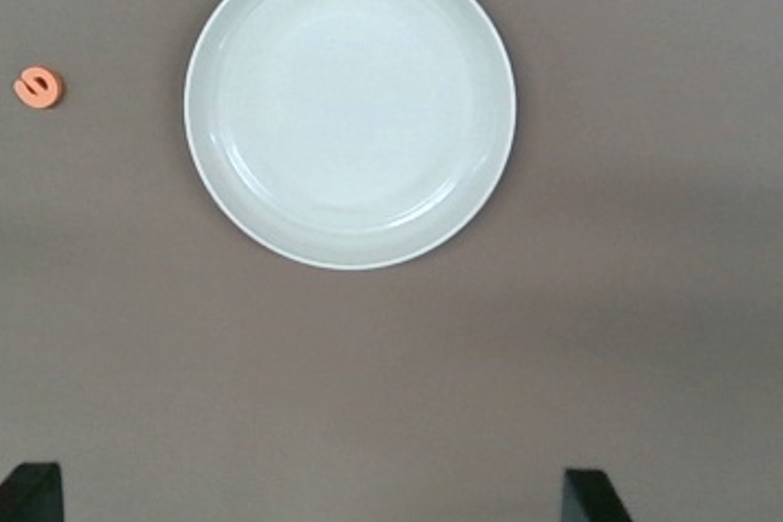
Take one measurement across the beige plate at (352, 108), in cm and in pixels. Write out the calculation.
True span: about 20.0 cm
Opposite edges: (183, 107), (516, 107)
Span in the image = 516 - 183 = 333 px
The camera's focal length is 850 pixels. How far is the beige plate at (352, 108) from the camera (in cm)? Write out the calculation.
Distance from the camera = focal length * true span / span in the image = 850 * 20.0 / 333 = 51.1 cm
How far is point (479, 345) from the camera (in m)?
0.574
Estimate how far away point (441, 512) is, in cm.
60.7
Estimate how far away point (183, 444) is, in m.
0.597
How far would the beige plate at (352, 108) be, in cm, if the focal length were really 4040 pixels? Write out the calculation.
Distance from the camera = focal length * true span / span in the image = 4040 * 20.0 / 333 = 242.6 cm
